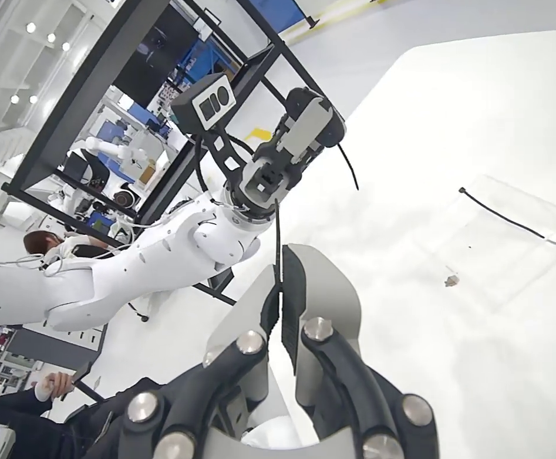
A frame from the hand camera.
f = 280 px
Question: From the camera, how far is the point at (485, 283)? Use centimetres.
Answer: approximately 25.3 centimetres

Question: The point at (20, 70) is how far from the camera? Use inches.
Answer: approximately 173.1 inches

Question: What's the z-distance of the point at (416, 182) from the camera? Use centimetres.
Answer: approximately 38.2 centimetres

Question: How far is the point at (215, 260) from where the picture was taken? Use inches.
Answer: approximately 16.5 inches

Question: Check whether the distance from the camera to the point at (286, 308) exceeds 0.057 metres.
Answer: yes

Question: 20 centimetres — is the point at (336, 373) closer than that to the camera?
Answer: yes

